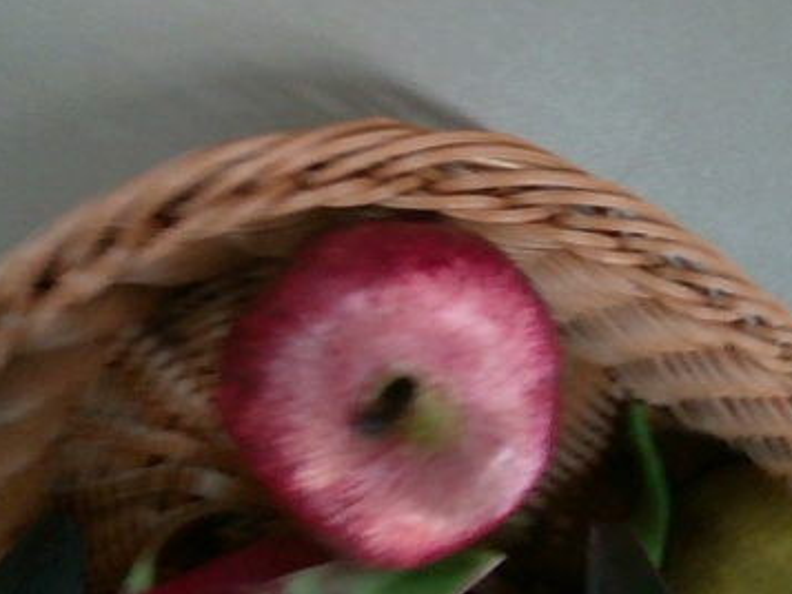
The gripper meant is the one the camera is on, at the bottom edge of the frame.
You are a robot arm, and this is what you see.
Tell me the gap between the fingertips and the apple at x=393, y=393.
Approximately 3.7 cm
